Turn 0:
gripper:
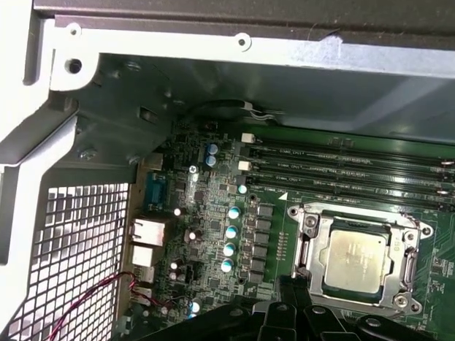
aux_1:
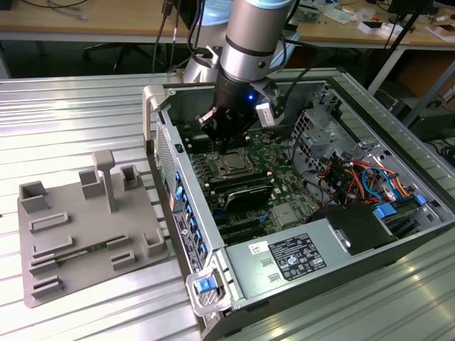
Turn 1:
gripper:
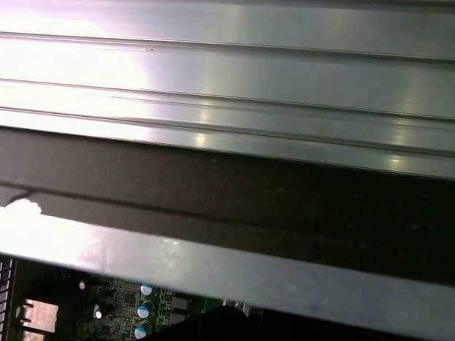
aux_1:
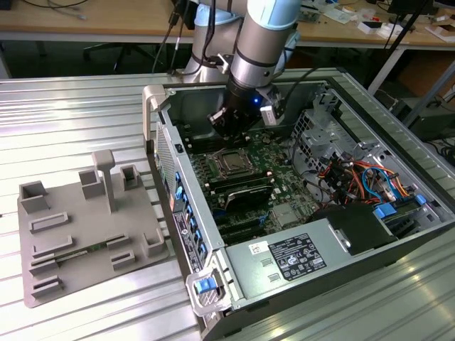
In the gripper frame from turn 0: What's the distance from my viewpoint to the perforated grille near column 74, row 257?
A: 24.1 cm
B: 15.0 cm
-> B: 15.0 cm
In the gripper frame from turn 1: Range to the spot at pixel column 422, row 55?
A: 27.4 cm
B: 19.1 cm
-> B: 19.1 cm
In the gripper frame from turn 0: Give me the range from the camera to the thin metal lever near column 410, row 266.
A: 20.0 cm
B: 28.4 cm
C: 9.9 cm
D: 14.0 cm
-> A: 20.0 cm
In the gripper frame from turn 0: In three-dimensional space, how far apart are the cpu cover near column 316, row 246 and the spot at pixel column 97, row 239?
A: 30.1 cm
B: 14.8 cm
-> B: 14.8 cm
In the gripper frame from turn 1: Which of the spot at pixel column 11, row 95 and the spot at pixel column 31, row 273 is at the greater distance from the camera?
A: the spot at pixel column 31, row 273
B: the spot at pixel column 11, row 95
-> B: the spot at pixel column 11, row 95
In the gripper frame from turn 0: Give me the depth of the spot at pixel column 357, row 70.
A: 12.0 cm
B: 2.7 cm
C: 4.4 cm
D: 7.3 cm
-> D: 7.3 cm
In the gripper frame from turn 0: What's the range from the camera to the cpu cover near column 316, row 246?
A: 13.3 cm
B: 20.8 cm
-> B: 20.8 cm
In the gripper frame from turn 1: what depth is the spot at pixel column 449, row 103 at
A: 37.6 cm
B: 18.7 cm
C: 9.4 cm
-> B: 18.7 cm
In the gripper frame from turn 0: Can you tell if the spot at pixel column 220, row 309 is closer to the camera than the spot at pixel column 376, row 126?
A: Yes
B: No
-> A: Yes
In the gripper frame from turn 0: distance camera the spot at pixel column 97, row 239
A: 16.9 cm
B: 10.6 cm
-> A: 16.9 cm
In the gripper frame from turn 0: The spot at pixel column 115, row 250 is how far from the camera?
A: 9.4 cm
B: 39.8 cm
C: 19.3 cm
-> C: 19.3 cm
